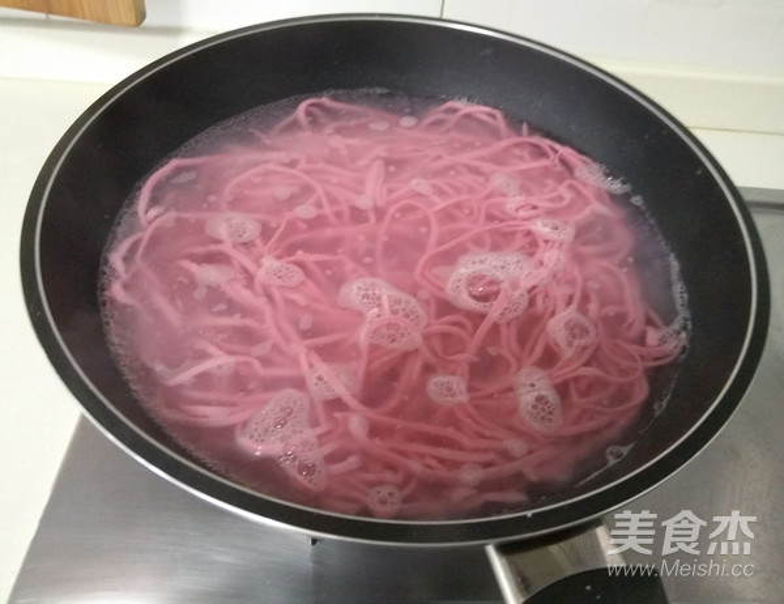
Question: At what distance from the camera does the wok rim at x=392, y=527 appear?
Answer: From the lens, the wok rim at x=392, y=527 is about 16.7 inches away.

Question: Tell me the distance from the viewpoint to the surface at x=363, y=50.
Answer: The surface at x=363, y=50 lies at roughly 24.6 inches from the camera.

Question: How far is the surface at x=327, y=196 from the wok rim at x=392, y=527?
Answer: From the surface at x=327, y=196 to the wok rim at x=392, y=527 it is 8.8 inches.

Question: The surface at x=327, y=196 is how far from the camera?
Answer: From the lens, the surface at x=327, y=196 is about 23.7 inches away.

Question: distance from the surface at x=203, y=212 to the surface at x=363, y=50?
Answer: The Euclidean distance from the surface at x=203, y=212 to the surface at x=363, y=50 measures 4.8 inches.

